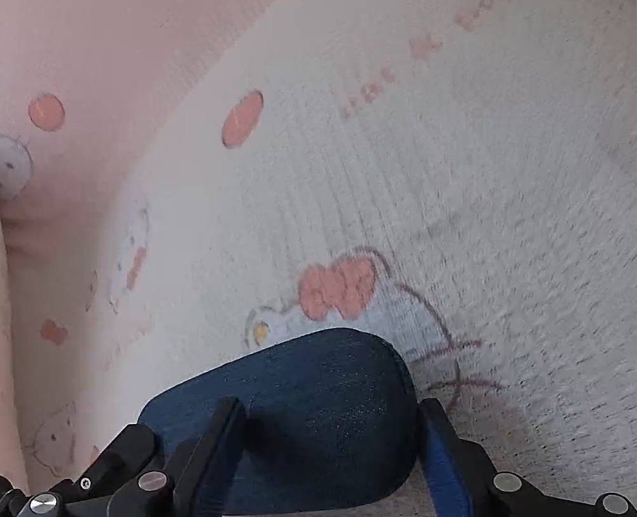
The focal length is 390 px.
Question: Report the point-to-point distance between the spot at 95,133 and the spot at 513,92. Give it in millimeters. Leave out the unit.
Answer: 553

Question: Based on this photo, what's the distance between the spot at 327,89 and the spot at 125,132 in millimeters? Leave out the unit.
Answer: 389

Question: How much is the distance from the spot at 249,473 to the spot at 587,97 in millimeters? Leave out the unit.
Answer: 189

Question: I need to know which is nearer the camera, the spot at 95,133 or the spot at 327,89.
Answer: spot at 327,89

Question: How far off is the spot at 249,473 from whoever took this picture in millimeters? Leave out the unit.
Answer: 118

Question: From the camera, how far is the spot at 513,92 in millimeters? Leave out the unit.
Answer: 142

Question: Quick one: depth of the spot at 587,97 in millimeters? Leave out the unit.
Answer: 116

Question: How much distance separates the camera from the spot at 415,26 in millimeters? Leave out the unit.
Answer: 198

